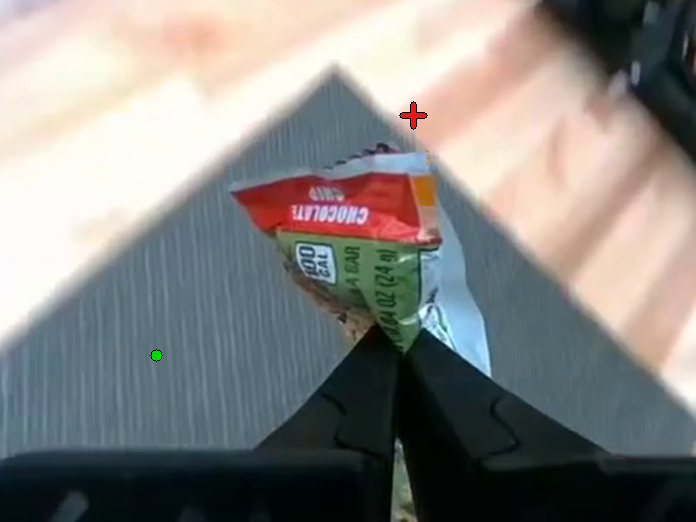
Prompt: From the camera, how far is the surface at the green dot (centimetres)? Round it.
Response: 27 cm

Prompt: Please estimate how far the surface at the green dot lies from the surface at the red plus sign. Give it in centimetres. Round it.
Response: 23 cm

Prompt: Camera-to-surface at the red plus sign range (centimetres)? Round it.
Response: 37 cm

